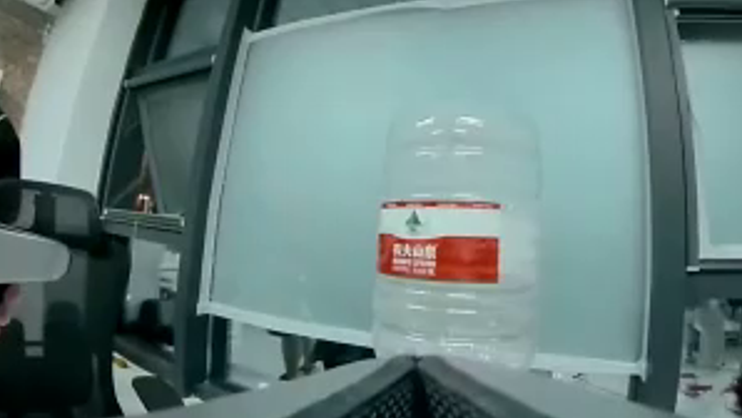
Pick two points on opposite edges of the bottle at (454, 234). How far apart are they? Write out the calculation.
Physical span: about 20.4 cm
Opposite edges: (380, 230), (537, 239)
Span in the image = sqrt((537 - 380)^2 + (239 - 230)^2) = 157 px
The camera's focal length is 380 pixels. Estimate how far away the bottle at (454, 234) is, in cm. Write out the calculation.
Distance = focal length * physical span / span in the image = 380 * 20.4 / 157 = 49.4 cm
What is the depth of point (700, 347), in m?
0.991
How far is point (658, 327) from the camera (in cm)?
81.3
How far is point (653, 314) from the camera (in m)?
0.825
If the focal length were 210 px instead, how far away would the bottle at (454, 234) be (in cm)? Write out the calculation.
Distance = focal length * physical span / span in the image = 210 * 20.4 / 157 = 27.3 cm
